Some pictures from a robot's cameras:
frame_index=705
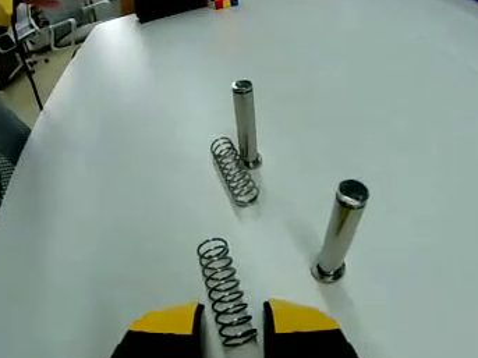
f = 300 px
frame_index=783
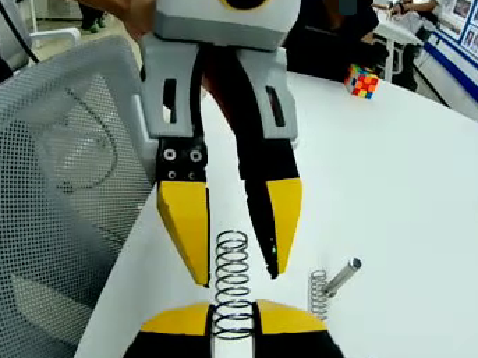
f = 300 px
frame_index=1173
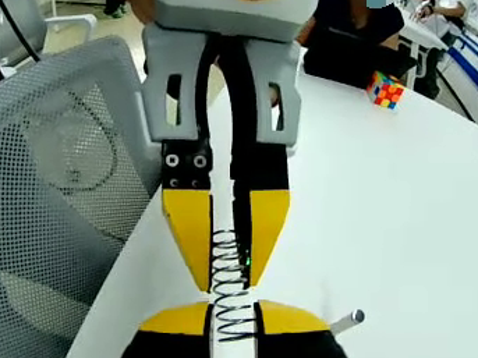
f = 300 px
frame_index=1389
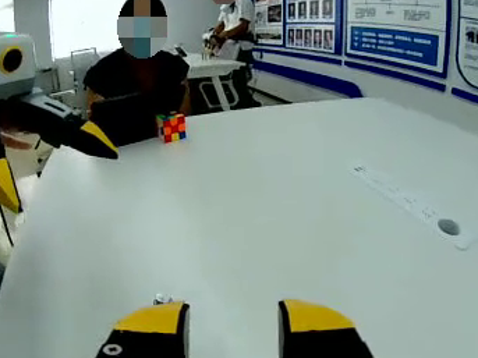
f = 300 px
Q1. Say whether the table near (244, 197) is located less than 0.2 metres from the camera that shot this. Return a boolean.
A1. False

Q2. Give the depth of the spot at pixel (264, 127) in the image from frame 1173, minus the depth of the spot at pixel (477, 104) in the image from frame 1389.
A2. -1.350 metres

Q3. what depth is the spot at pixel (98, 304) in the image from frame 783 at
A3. Approx. 0.219 metres

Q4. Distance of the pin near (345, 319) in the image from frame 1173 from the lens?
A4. Approx. 0.207 metres

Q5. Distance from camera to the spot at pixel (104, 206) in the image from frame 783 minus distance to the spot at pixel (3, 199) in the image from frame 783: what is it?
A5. Approx. 0.112 metres

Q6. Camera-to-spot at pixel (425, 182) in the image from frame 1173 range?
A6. Approx. 0.417 metres

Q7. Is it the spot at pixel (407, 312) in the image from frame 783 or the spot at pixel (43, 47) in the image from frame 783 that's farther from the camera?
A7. The spot at pixel (43, 47) in the image from frame 783

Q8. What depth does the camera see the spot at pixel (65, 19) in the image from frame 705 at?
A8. Approx. 2.111 metres

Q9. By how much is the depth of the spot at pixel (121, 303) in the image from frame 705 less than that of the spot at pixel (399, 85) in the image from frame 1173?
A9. 0.401 metres

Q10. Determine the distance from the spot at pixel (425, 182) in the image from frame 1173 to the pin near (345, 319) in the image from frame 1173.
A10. Approx. 0.324 metres

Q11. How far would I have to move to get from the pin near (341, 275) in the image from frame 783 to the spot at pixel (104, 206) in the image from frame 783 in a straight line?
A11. Approx. 0.252 metres

